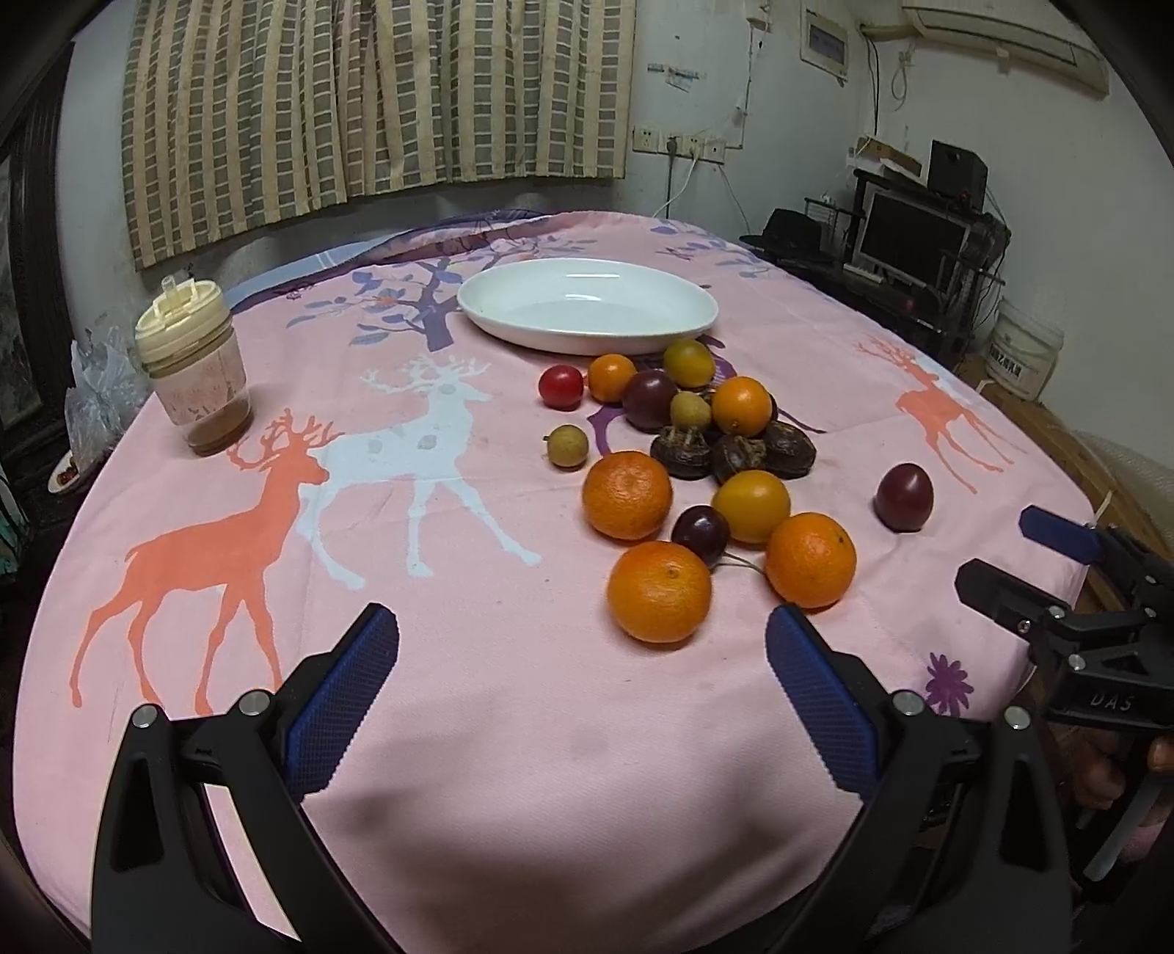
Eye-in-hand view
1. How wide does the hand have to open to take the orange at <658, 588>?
4.1 cm
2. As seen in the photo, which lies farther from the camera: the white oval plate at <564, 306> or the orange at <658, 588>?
the white oval plate
